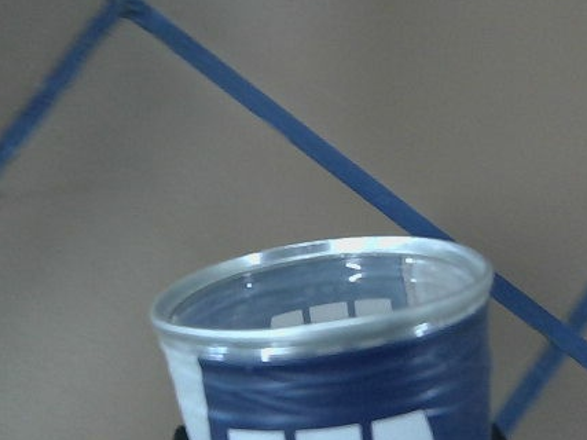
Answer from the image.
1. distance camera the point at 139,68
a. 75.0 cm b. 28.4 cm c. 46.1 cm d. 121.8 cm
b
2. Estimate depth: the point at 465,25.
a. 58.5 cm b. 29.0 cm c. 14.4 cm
b
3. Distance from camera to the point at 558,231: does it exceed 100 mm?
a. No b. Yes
b
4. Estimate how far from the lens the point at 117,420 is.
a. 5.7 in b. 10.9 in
b
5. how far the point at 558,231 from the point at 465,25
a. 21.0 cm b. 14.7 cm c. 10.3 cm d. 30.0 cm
c
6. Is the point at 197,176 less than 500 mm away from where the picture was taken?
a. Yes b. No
a
